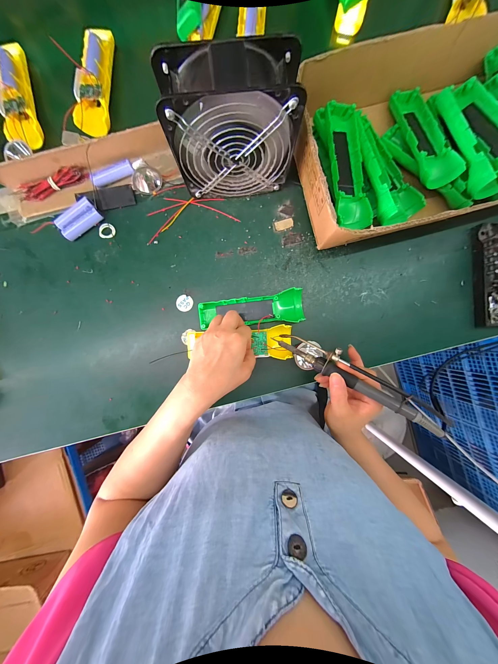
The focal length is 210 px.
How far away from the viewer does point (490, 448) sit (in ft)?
2.273

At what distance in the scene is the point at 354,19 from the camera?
1.112ft

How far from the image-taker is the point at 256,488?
198mm

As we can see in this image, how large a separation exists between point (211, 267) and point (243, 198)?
0.123 meters

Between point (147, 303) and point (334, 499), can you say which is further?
point (147, 303)

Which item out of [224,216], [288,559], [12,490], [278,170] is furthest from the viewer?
[12,490]

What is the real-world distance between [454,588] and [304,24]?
98.7cm

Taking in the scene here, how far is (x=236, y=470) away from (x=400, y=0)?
1162mm

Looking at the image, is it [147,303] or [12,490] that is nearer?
[147,303]

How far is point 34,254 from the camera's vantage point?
1.137 feet

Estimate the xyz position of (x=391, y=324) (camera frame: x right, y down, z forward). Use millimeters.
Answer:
(234, -12, 348)

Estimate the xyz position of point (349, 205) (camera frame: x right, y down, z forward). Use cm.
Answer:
(14.0, -17.5, 29.5)

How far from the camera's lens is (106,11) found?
0.526 m

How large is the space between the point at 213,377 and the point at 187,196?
0.299 metres

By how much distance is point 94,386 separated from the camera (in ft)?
1.155

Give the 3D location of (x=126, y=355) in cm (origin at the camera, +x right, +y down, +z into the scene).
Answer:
(-20.2, 3.9, 35.0)

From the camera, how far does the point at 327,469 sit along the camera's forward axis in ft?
0.716

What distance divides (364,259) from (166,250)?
32.5 centimetres

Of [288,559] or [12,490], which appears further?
[12,490]

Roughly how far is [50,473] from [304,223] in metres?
0.812

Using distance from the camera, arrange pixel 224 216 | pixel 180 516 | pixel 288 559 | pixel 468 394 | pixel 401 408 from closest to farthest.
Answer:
pixel 288 559, pixel 180 516, pixel 401 408, pixel 224 216, pixel 468 394

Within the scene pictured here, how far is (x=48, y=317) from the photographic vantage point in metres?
0.346

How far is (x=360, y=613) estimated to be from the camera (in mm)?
141
